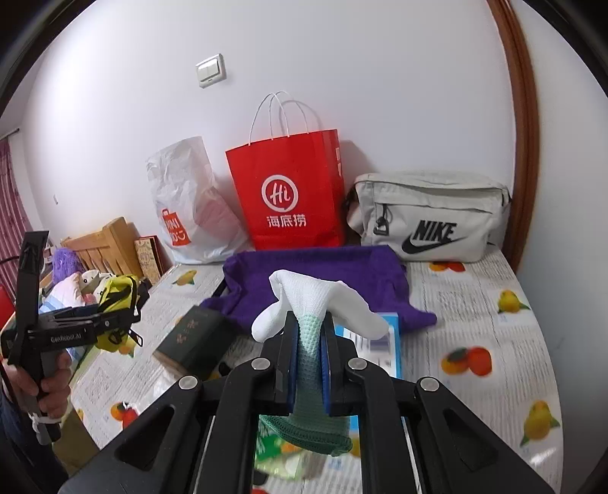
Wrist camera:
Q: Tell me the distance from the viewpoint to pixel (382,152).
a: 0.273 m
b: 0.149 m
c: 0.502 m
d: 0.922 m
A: c
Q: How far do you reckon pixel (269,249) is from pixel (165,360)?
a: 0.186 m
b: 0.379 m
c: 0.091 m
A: b
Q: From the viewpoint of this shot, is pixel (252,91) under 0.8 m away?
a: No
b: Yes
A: b
